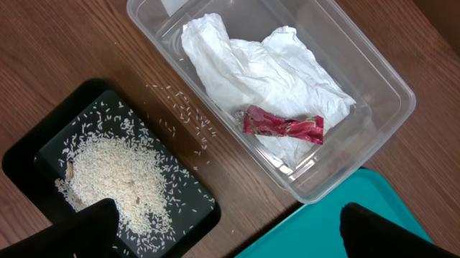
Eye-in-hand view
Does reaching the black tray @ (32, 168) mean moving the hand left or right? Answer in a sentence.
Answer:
With the gripper as reference, the black tray @ (32, 168) sits to the left.
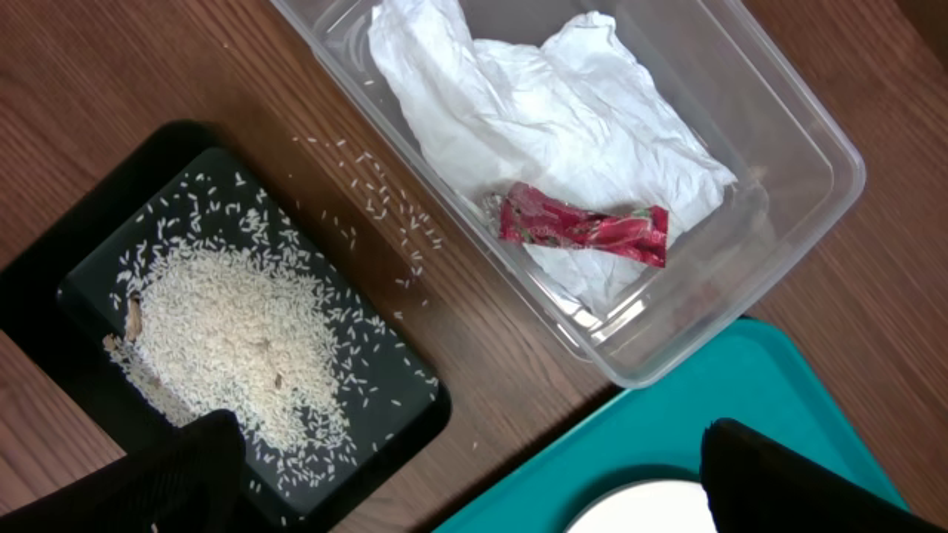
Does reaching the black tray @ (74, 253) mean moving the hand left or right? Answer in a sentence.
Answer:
With the gripper as reference, the black tray @ (74, 253) sits to the left.
